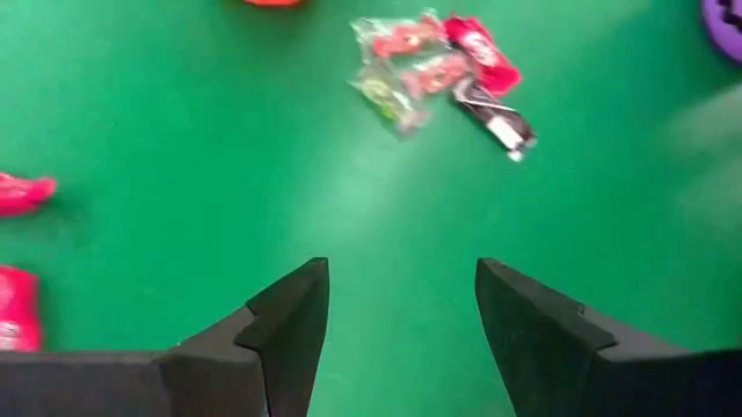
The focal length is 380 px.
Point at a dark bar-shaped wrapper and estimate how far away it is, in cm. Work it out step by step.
Location: (501, 117)
Endpoints: (462, 80), (528, 148)
Apparent size = √((528 − 462)² + (148 − 80)²) = 95 px
Actual size ≈ 8.6 cm
Distance = focal length × actual size ÷ apparent size = 380 × 8.6 ÷ 95 = 34.4 cm
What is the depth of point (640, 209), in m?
0.373
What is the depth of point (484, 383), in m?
0.312
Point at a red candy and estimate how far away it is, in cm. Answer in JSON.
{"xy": [499, 74], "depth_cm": 33.5}
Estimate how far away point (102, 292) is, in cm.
25.0
